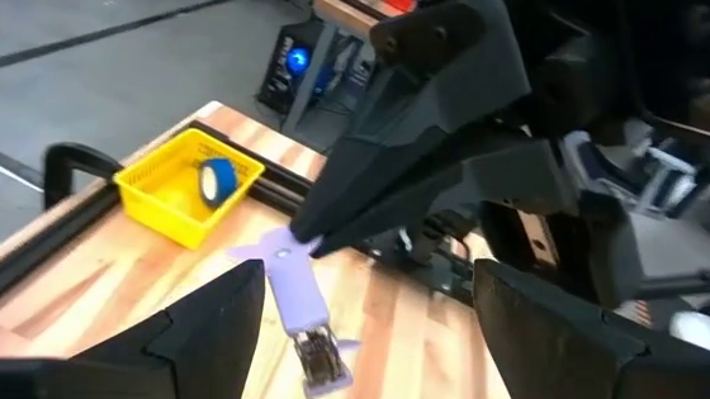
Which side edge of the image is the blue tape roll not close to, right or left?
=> Right
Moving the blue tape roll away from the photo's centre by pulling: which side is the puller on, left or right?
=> Left
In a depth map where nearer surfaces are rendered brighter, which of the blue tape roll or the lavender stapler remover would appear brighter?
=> The lavender stapler remover
